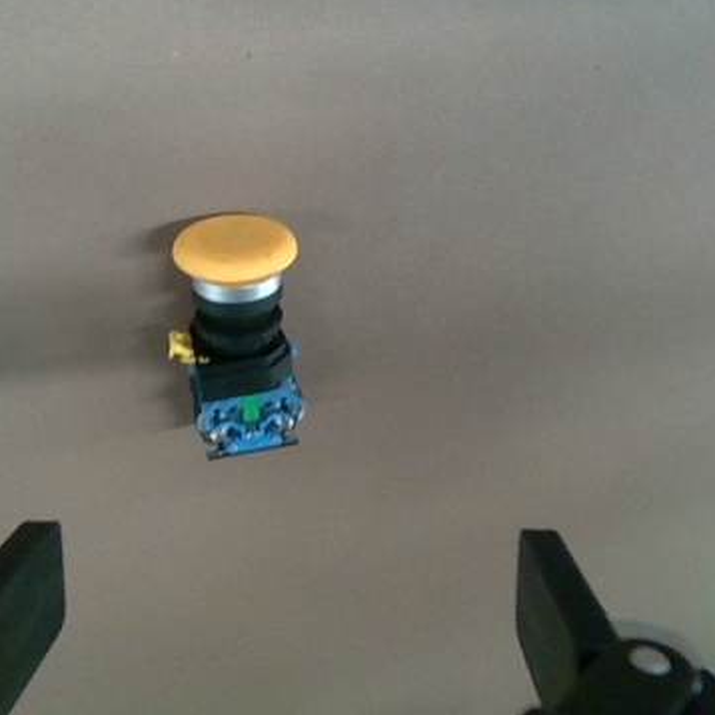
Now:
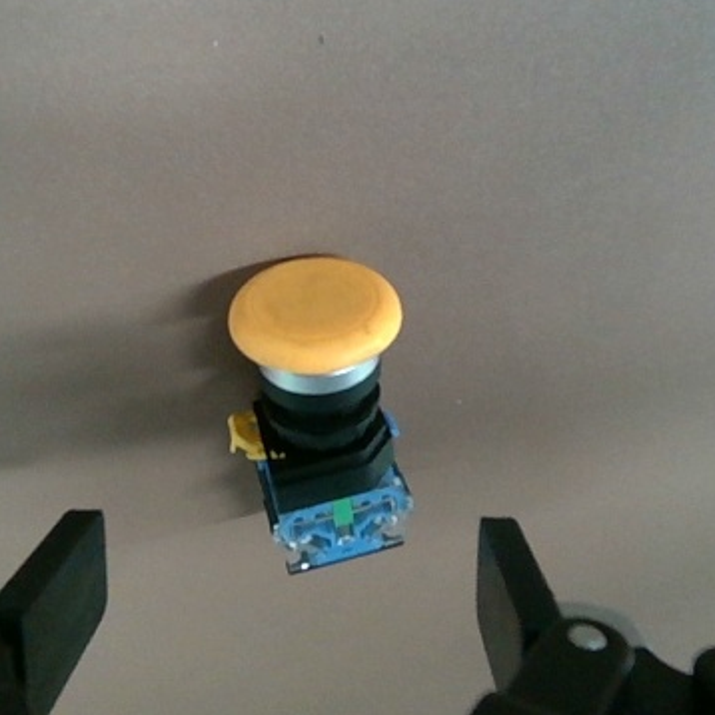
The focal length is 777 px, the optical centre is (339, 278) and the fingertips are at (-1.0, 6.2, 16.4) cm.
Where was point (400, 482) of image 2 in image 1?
[295, 387]
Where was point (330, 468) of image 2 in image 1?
[241, 367]
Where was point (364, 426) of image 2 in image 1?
[268, 337]
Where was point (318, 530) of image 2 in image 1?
[232, 423]
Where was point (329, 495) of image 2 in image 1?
[240, 390]
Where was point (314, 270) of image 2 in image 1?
[238, 221]
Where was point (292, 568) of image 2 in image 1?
[211, 455]
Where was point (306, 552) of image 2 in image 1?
[222, 442]
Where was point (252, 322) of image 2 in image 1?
[188, 246]
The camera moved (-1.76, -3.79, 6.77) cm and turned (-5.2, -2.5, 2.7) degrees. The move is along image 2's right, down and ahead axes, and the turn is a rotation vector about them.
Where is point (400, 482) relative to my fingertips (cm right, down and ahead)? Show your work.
Match in image 1: (295, 387)
Lens distortion: small
Without the rotation = (295, 387) rotated by (5.2, 2.5, -2.7) degrees = (333, 317)
Shift in y = 317 - 482 = -165 px
Pixels from centre = 317 - 278 = 39 px
Depth = (focal length × move down - pixels from centre × move ahead) / shift = (777 × (-3.79) - 39 × 6.77) / (-165) = (-2944.83 - 264.03) / (-165) = -3208.86 / (-165) = 19.4 cm
Right of the camera = (x - centre x) × depth / focal length = (400 - 339) × 19.4 / 777 = 1.5 cm
Down from the camera = (y - centre y) × depth / focal length = (482 - 278) × 19.4 / 777 = 5.1 cm
Offset = (right, down, depth) - fingertips = (1.5, 5.1, 19.4) - (-1.0, 6.2, 16.4) = (2.5, -1.1, 3.0) cm
Would closing now pinch that exact spot? no
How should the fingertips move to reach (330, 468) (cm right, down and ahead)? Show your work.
Match in image 1: (241, 367)
Lens distortion: small
Without the rotation = (241, 367) rotated by (5.2, 2.5, -2.7) degrees = (278, 300)
Shift in y = 300 - 468 = -168 px
Pixels from centre = 300 - 278 = 22 px
Depth = (focal length × move down - pixels from centre × move ahead) / shift = (777 × (-3.79) - 22 × 6.77) / (-168) = (-2944.83 - 148.94) / (-168) = -3093.77 / (-168) = 18.4 cm
Right of the camera = (x - centre x) × depth / focal length = (330 - 339) × 18.4 / 777 = -0.2 cm
Down from the camera = (y - centre y) × depth / focal length = (468 - 278) × 18.4 / 777 = 4.5 cm
Offset = (right, down, depth) - fingertips = (-0.2, 4.5, 18.4) - (-1.0, 6.2, 16.4) = (0.8, -1.7, 2.0) cm
Would closing now pinch that exact spot? no
